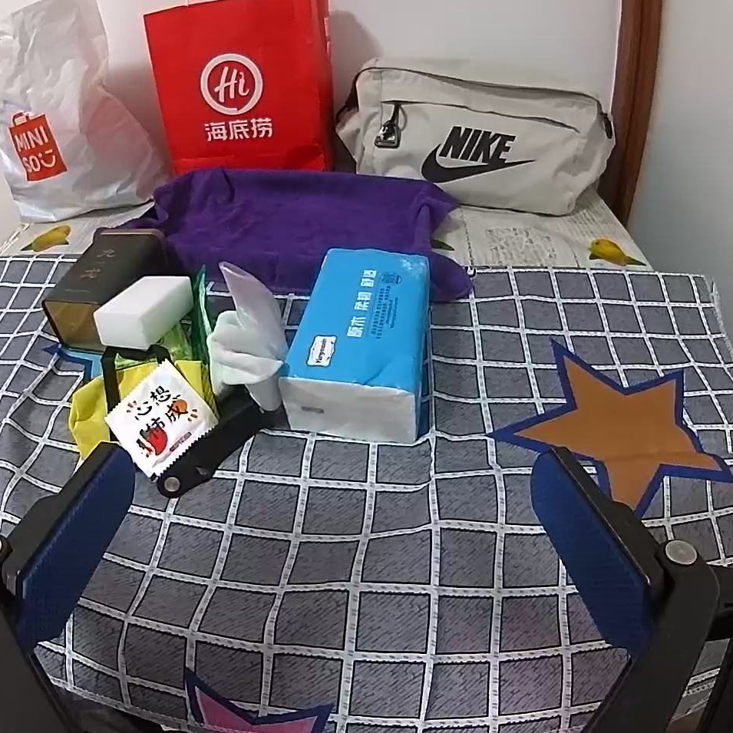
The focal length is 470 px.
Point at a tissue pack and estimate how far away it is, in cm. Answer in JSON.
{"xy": [354, 364], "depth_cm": 29.7}
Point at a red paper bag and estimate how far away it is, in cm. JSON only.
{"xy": [243, 69], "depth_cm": 54.0}
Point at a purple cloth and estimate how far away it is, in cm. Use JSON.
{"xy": [273, 225], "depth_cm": 55.2}
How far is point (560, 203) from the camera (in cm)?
55.5
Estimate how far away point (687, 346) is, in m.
0.359
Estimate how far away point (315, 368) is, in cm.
29.7
